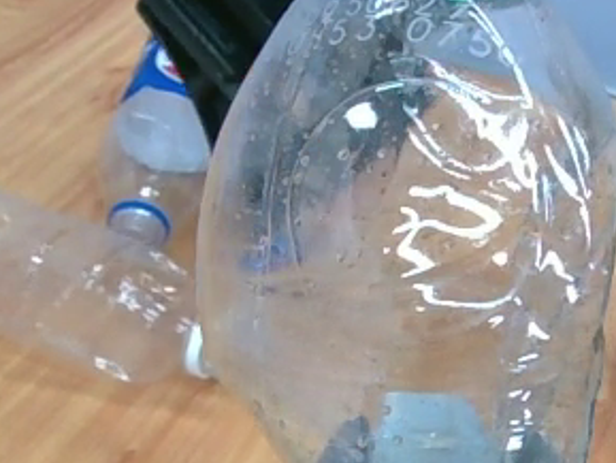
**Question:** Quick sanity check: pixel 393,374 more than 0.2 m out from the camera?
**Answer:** no

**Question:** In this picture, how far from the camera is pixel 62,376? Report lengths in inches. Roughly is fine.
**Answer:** 17

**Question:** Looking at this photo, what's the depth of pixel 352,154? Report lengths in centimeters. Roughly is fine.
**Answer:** 9

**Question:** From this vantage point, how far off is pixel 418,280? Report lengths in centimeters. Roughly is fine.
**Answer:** 8

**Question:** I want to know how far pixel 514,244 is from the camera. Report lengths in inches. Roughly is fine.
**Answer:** 3

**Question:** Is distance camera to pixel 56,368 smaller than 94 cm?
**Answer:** yes

